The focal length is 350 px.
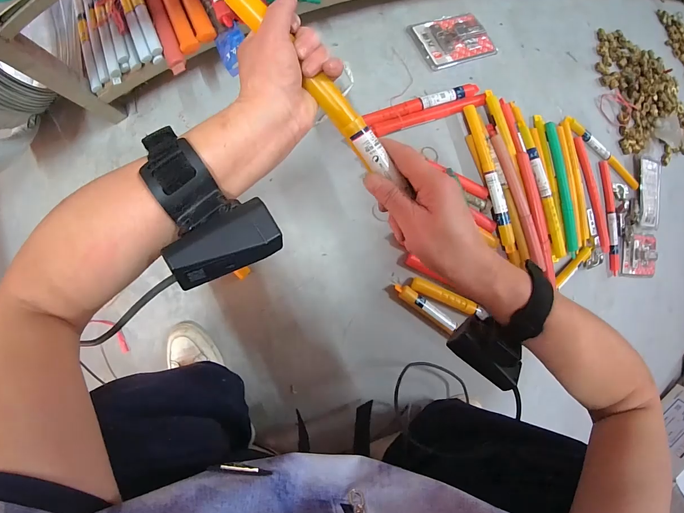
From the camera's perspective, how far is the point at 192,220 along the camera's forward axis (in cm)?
19.4

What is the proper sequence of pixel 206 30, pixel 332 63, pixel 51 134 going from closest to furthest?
1. pixel 332 63
2. pixel 206 30
3. pixel 51 134

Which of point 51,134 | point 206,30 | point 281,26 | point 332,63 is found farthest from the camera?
point 51,134

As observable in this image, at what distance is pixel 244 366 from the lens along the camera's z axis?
0.519 meters

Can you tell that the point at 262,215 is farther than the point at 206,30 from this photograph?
No

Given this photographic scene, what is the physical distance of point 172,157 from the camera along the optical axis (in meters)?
0.177

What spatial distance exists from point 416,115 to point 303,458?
1.594 ft

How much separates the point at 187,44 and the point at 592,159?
0.757m

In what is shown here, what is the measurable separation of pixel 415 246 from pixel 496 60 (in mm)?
529

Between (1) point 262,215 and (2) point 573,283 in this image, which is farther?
(2) point 573,283

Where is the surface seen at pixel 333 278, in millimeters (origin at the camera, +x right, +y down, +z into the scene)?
(-12, 33, 525)

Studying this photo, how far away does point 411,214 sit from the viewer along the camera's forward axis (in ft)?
0.789

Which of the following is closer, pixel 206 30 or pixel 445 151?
pixel 206 30

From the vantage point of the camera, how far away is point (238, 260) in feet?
0.660

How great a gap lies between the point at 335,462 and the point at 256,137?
10.05 inches

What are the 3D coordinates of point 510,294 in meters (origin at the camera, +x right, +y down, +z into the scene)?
(0.122, 0.028, 0.230)

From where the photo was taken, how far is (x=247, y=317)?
20.26 inches

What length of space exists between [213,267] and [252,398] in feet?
1.335

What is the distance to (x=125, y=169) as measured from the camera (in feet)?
0.582

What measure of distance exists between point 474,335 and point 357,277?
28.4 centimetres

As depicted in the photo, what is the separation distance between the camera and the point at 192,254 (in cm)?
18.4

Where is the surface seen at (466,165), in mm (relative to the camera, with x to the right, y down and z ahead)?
(209, -148, 538)

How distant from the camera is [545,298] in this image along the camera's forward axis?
22.6cm
